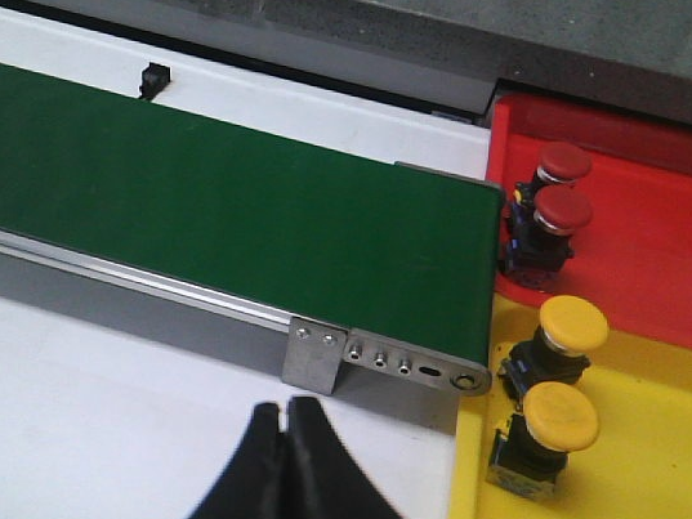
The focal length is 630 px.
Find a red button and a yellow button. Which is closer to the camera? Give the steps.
Red button: pixel (565, 161), depth ≈ 44.8 cm
Yellow button: pixel (562, 419), depth ≈ 31.7 cm
Depths: 31.7 < 44.8
Closer: yellow button
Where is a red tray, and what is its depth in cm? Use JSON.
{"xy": [634, 265], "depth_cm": 49.3}
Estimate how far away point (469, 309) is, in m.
0.37
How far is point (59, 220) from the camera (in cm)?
38.5
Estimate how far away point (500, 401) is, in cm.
40.6
